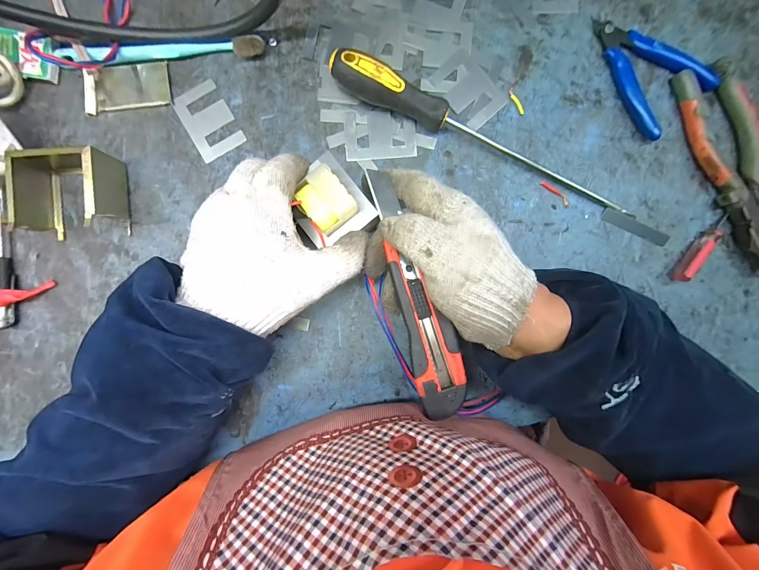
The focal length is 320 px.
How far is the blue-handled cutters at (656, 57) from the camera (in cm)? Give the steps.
Opposite edges: (593, 20), (718, 86)
True size across the view ≈ 12.8 cm
Size in pixels = sqrt((718 - 593)^2 + (86 - 20)^2) = 141 px
Distance from the camera = focal length * true size / size in pixels = 320 * 12.8 / 141 = 29.0 cm
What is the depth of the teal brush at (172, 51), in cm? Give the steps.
Opposite edges: (61, 57), (264, 42)
True size across the view ≈ 18.2 cm
Size in pixels = sqrt((264 - 61)^2 + (57 - 42)^2) = 204 px
Distance from the camera = focal length * true size / size in pixels = 320 * 18.2 / 204 = 28.5 cm
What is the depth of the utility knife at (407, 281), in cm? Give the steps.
Opposite edges: (384, 172), (450, 416)
True size across the view ≈ 19.8 cm
Size in pixels = sqrt((450 - 384)^2 + (416 - 172)^2) = 253 px
Distance from the camera = focal length * true size / size in pixels = 320 * 19.8 / 253 = 25.0 cm
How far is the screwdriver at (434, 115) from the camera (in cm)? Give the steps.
Opposite edges: (329, 67), (668, 237)
True size across the view ≈ 33.6 cm
Size in pixels = sqrt((668 - 329)^2 + (237 - 67)^2) = 379 px
Distance from the camera = focal length * true size / size in pixels = 320 * 33.6 / 379 = 28.4 cm
